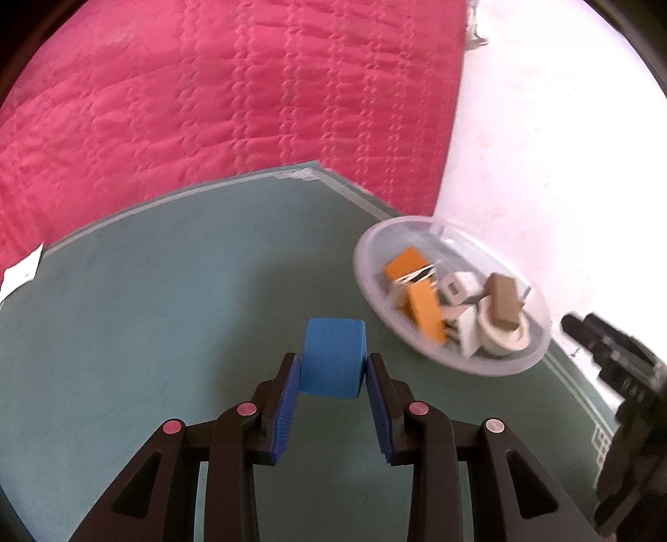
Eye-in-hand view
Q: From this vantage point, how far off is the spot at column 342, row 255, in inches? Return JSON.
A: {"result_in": 11.4}
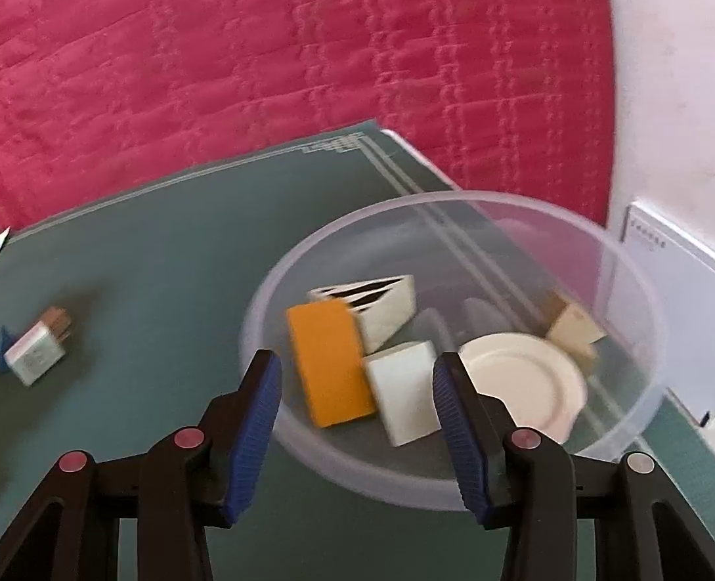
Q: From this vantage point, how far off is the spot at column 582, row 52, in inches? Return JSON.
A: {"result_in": 21.8}
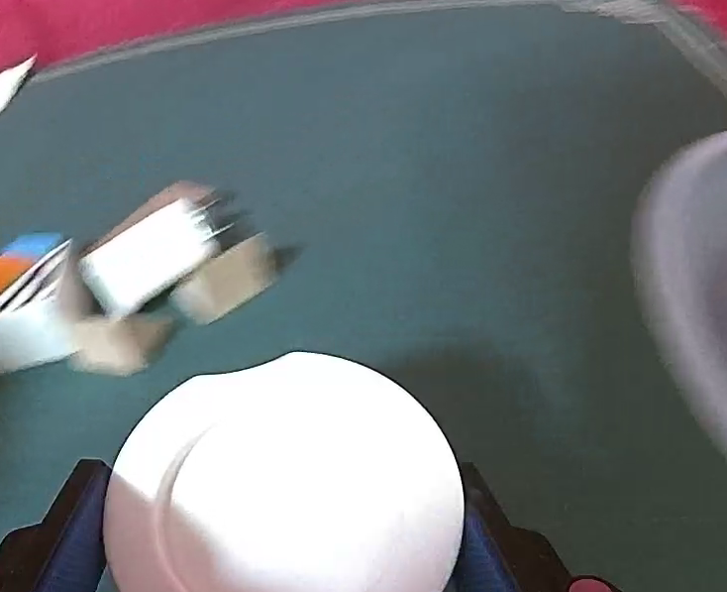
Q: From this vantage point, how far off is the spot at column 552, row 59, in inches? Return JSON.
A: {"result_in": 14.9}
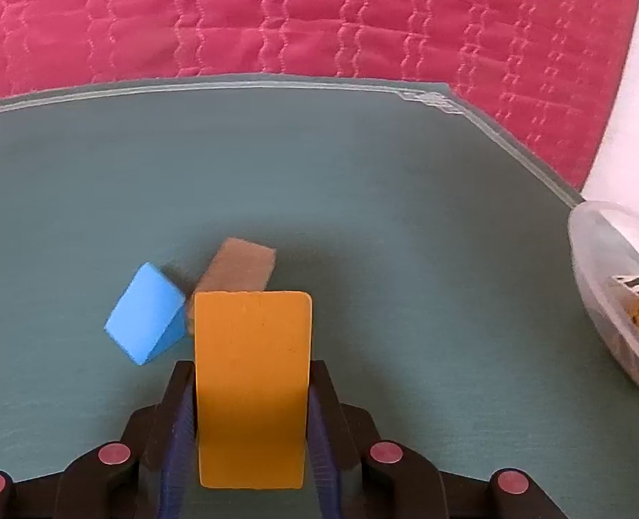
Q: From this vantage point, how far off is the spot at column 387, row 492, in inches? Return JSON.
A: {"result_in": 2.8}
